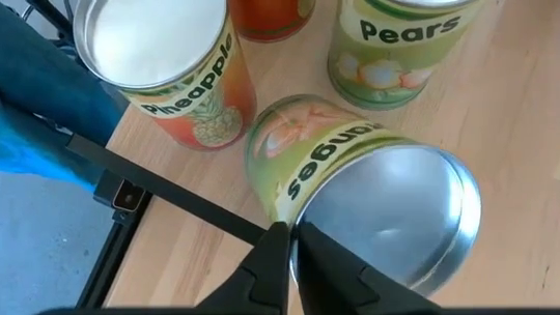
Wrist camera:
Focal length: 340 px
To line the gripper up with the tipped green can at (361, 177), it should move 26 millimeters to the right and 17 millimeters up.
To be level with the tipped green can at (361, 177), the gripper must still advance 15 millimeters.
